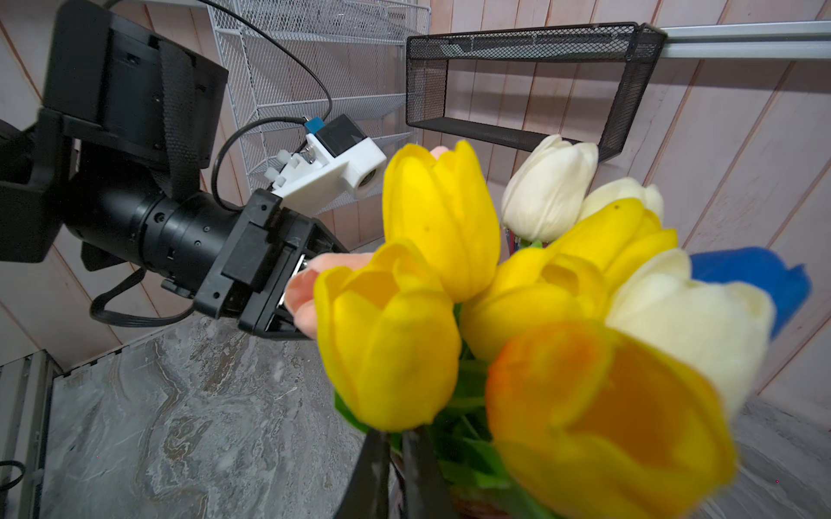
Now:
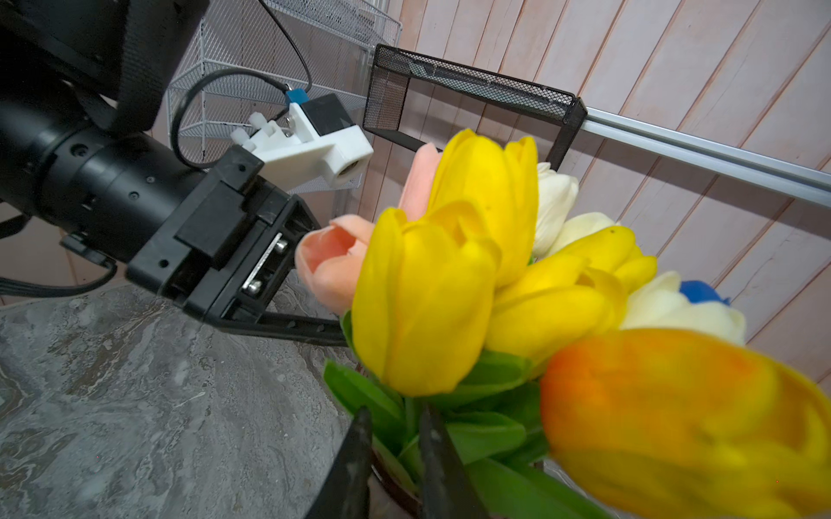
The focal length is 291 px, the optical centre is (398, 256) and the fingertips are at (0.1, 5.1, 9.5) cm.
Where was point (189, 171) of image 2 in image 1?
[234, 214]
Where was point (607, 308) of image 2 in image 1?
[574, 302]
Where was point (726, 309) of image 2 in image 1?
[727, 291]
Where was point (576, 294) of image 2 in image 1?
[537, 293]
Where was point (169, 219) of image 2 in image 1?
[217, 260]
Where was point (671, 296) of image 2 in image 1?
[665, 281]
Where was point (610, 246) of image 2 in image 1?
[613, 225]
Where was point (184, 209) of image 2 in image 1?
[226, 250]
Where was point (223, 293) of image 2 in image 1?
[265, 311]
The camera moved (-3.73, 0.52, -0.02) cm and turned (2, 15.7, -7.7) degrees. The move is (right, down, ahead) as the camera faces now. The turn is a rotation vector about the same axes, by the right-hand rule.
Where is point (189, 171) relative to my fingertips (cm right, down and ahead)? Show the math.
In image 1: (234, 214)
Lens distortion: small
With the camera's turn undone = (234, 214) rotated by (-2, -15.7, 7.7) degrees = (117, 183)
Shift in x = 117 - 189 = -72 px
Pixels from centre = 117 - 398 = -281 px
Depth = (focal length * move right - pixels from centre * move ahead) / shift = (291 * (-3.73) - (-281) * (-0.02)) / (-72) = (-1085.43 - 5.62) / (-72) = -1091.05 / (-72) = 15.2 cm
Right of the camera ~ -10.9 cm
Down from the camera ~ -4.2 cm
From the fingertips = (right, down, depth) - fingertips = (-10.9, -4.2, 15.2) - (0.1, 5.1, 9.5) = (-11.0, -9.3, 5.7) cm
Would the fingertips close on that exact spot? no
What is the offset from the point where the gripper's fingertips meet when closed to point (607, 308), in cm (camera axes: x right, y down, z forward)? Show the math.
In image 1: (574, 302)
Lens distortion: small
With the camera's turn undone = (574, 302) rotated by (-2, -15.7, 7.7) degrees = (472, 323)
Shift in x = 472 - 607 = -135 px
Pixels from centre = 472 - 398 = 74 px
Depth = (focal length * move right - pixels from centre * move ahead) / shift = (291 * (-3.73) - 74 * (-0.02)) / (-135) = (-1085.43 - (-1.48)) / (-135) = -1083.95 / (-135) = 8.0 cm
Right of the camera = (x - centre x) * depth / focal length = (607 - 398) * 8.0 / 291 = 5.7 cm
Down from the camera = (y - centre y) * depth / focal length = (308 - 256) * 8.0 / 291 = 1.4 cm
From the fingertips = (right, down, depth) - fingertips = (5.7, 1.4, 8.0) - (0.1, 5.1, 9.5) = (5.6, -3.7, -1.5) cm
Would the fingertips close on that exact spot? no
